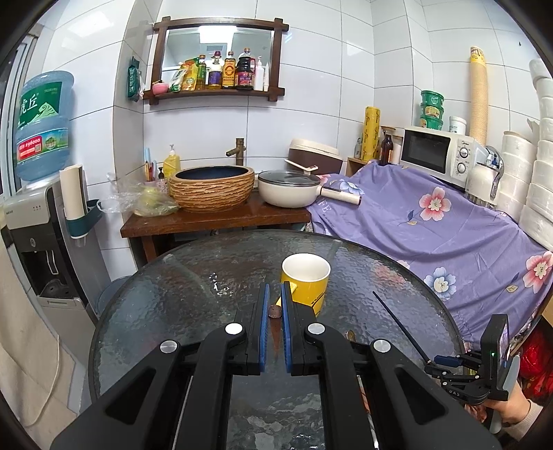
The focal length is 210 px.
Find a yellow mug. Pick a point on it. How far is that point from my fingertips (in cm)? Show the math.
Where the fingertips would meet: pixel (276, 288), depth ≈ 13.1 cm
Yellow mug: pixel (308, 271), depth ≈ 35.1 cm
Ahead = object depth − fingertip depth = 35.1 − 13.1 = 22.0 cm
Right of the fingertips ≈ 5.3 cm
Down from the fingertips ≈ 2.9 cm
Total distance = √(ahead² + right² + down²) = √(22.0² + 5.3² + 2.9²) = 22.8 cm
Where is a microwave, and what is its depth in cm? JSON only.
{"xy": [446, 155], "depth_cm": 70.9}
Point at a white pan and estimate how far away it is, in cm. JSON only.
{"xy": [281, 188], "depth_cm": 83.1}
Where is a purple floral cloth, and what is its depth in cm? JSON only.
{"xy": [456, 227], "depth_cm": 61.5}
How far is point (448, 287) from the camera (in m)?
0.570
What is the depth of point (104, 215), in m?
0.665
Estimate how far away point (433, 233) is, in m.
0.692
